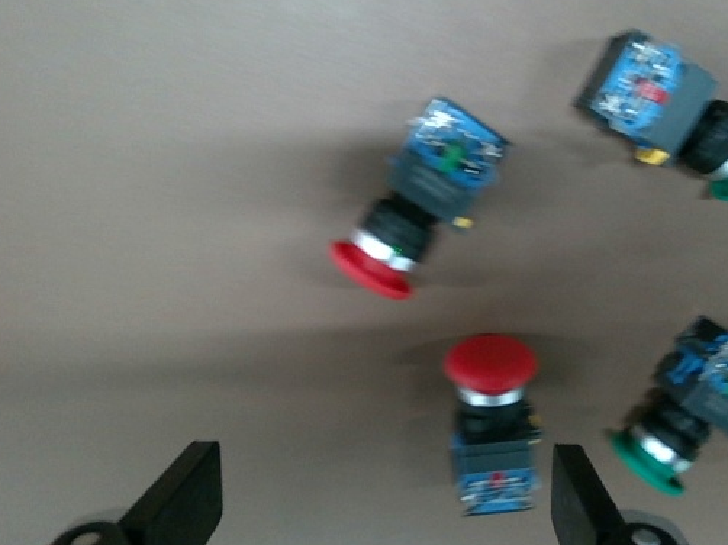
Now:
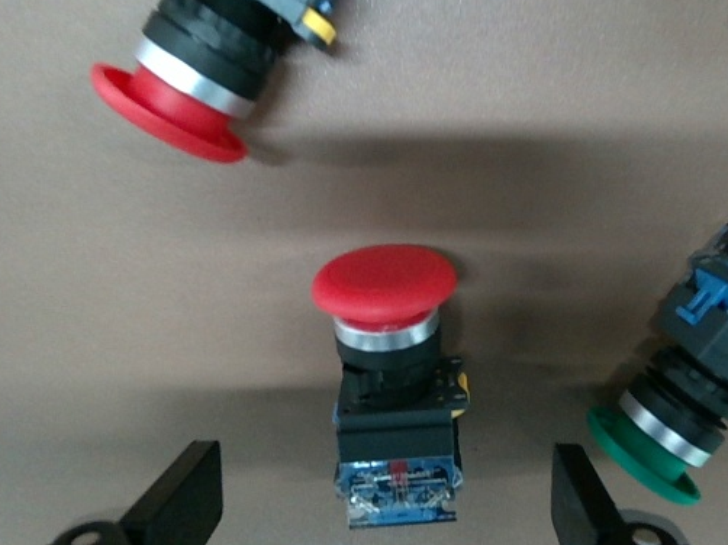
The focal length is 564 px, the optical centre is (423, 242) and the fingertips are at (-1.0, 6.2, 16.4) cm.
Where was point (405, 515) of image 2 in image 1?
[500, 506]
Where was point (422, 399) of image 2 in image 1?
[512, 433]
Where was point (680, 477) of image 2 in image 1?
[670, 479]
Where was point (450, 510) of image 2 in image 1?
[528, 503]
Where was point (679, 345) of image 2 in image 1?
[669, 396]
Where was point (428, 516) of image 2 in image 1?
[515, 507]
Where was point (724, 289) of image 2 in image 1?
[696, 361]
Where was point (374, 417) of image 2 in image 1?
[483, 445]
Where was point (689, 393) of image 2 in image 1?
[676, 426]
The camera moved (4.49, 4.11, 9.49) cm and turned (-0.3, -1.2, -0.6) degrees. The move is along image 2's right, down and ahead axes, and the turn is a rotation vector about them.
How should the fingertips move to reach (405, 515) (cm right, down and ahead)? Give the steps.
Same point in image 1: (500, 506)
Lens distortion: small
Corrected for the turn = (500, 506) rotated by (0.3, 1.2, 0.6) degrees = (509, 504)
Parallax in x = 509 - 405 = 104 px
Pixels from centre = 509 - 423 = 86 px
Depth = (focal length * move right - pixels from centre * move ahead) / parallax = (564 * 4.49 - 86 * 9.49) / 104 = (2532.36 - 816.14) / 104 = 1716.22 / 104 = 16.5 cm
Right of the camera = (x - centre x) * depth / focal length = (405 - 423) * 16.5 / 564 = -0.5 cm
Down from the camera = (y - centre y) * depth / focal length = (515 - 242) * 16.5 / 564 = 8.0 cm
Offset = (right, down, depth) - fingertips = (-0.5, 8.0, 16.5) - (-1.0, 6.2, 16.4) = (0.5, 1.8, 0.1) cm
Is that point where the fingertips would close? maybe
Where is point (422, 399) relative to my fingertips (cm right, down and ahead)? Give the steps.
Same point in image 1: (512, 433)
Lens distortion: small
Corrected for the turn = (512, 433) rotated by (0.3, 1.2, 0.6) degrees = (522, 431)
Parallax in x = 522 - 422 = 100 px
Pixels from centre = 522 - 423 = 99 px
Depth = (focal length * move right - pixels from centre * move ahead) / parallax = (564 * 4.49 - 99 * 9.49) / 100 = (2532.36 - 939.51) / 100 = 1592.85 / 100 = 15.9 cm
Right of the camera = (x - centre x) * depth / focal length = (422 - 423) * 15.9 / 564 = 0.0 cm
Down from the camera = (y - centre y) * depth / focal length = (399 - 242) * 15.9 / 564 = 4.4 cm
Offset = (right, down, depth) - fingertips = (0.0, 4.4, 15.9) - (-1.0, 6.2, 16.4) = (1.0, -1.8, -0.5) cm
Is that point where the fingertips would close? no
